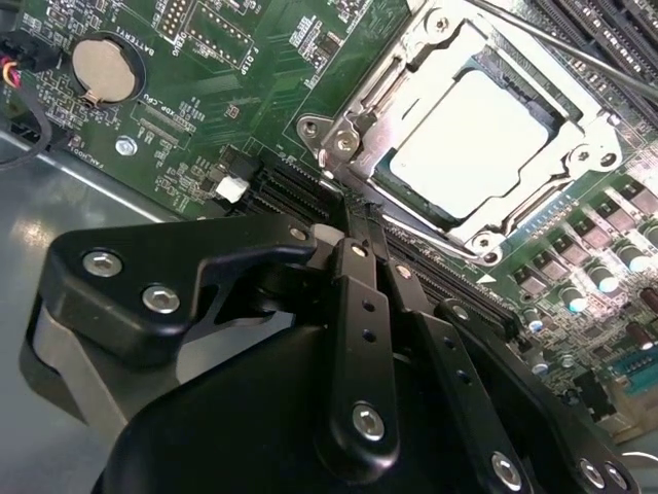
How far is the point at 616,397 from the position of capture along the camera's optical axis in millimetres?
207

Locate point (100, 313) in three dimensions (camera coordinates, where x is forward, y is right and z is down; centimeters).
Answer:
(6.5, -3.6, 1.1)

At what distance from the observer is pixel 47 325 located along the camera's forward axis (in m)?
0.070

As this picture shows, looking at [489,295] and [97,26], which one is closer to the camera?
[97,26]

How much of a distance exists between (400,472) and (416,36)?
116mm

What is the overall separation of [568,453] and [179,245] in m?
0.088

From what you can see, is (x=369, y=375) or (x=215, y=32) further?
(x=215, y=32)

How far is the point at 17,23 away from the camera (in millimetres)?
130

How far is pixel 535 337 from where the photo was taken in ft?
0.659

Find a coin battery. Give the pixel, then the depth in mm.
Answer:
(106, 67), 131 mm

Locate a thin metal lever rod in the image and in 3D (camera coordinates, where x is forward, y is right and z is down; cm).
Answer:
[576,53], at (12.6, 7.8, -6.0)

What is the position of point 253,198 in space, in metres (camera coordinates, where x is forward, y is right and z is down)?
(0.150, -0.027, -0.017)

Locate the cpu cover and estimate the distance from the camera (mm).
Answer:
(355, 98), 135 mm

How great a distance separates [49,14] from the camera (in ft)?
0.421

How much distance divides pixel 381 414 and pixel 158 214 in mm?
131

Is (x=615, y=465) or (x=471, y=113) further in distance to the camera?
(x=471, y=113)

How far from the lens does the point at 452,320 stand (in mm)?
113

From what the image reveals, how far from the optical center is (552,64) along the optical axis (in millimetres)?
128

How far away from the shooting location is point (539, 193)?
152 mm

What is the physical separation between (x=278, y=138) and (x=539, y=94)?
0.089m
